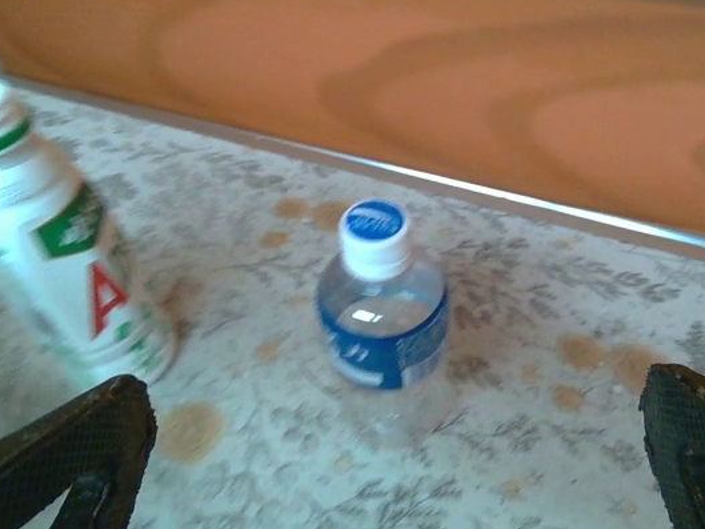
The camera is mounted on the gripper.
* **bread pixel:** not visible
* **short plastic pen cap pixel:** can't see any short plastic pen cap
